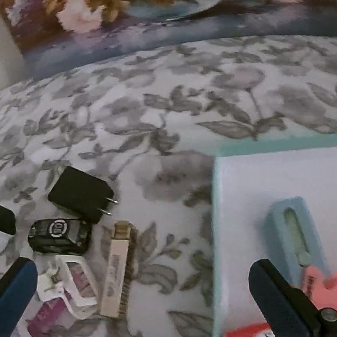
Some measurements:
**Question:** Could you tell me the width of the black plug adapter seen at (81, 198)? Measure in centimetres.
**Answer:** 4.0 centimetres or so.

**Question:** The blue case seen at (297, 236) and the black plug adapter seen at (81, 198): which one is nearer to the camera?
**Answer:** The blue case is the nearer one.

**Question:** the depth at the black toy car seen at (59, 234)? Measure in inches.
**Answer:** The depth is 8.4 inches.

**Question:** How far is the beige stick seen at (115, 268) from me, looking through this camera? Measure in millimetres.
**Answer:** Maybe 191 millimetres.

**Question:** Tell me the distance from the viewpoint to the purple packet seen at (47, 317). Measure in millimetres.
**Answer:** Estimated at 187 millimetres.

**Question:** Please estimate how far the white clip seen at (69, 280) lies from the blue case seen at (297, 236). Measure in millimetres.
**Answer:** I get 172 millimetres.

